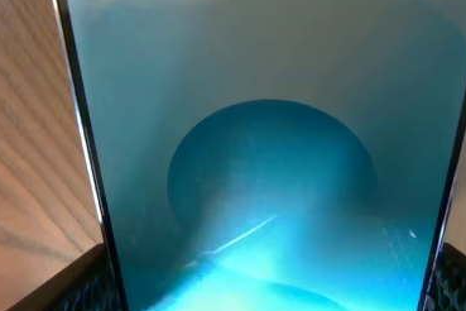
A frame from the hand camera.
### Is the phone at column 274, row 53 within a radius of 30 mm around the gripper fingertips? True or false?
false

